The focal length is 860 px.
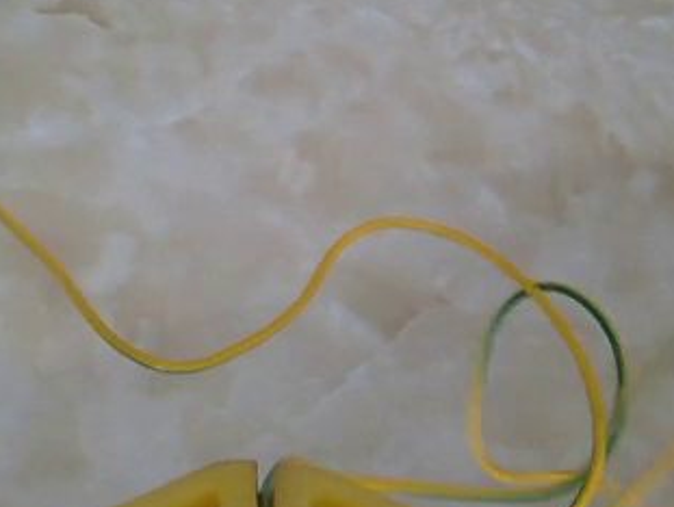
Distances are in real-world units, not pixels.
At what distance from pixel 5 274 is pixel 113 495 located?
81mm

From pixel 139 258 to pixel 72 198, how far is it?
0.107 ft

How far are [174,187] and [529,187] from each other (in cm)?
15.2

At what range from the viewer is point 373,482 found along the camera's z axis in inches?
11.85

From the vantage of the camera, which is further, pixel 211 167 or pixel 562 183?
pixel 562 183

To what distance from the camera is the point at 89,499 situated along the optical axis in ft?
0.878

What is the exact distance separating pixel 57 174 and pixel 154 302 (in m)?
0.058

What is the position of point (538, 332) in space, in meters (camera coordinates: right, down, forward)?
(0.078, 0.031, 0.346)

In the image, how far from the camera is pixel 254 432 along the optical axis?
0.962ft

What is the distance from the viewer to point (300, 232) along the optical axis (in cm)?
32.4

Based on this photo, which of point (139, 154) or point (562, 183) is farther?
point (562, 183)

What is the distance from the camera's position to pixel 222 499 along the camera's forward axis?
0.084m

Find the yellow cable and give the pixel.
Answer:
(447, 230)

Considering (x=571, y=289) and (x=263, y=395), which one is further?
(x=571, y=289)

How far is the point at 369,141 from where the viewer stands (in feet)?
1.144

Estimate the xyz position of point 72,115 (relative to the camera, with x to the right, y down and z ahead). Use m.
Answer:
(-0.098, -0.051, 0.307)

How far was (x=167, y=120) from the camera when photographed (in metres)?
0.320

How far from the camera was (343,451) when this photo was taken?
30.2cm
